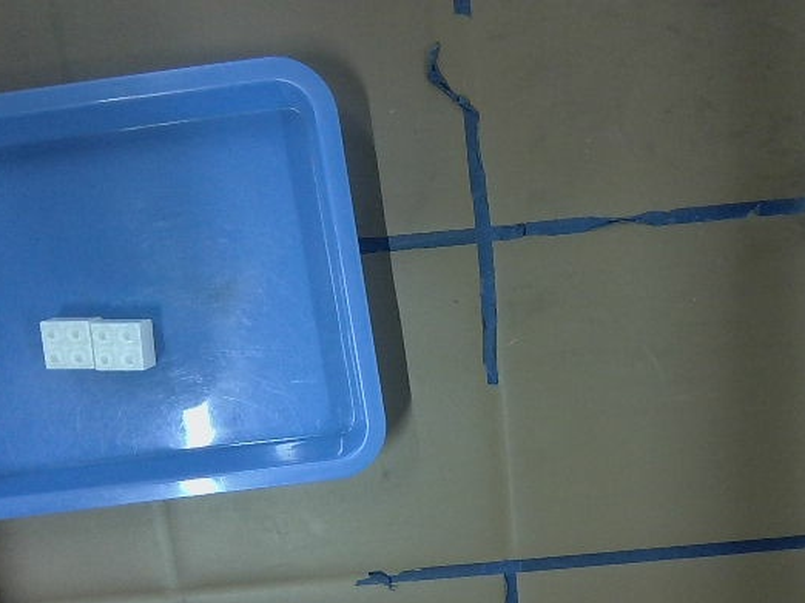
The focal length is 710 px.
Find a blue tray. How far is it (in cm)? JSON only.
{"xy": [176, 199], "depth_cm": 46.4}
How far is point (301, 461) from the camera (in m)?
0.473
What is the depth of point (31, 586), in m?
0.524
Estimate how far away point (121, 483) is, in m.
0.478
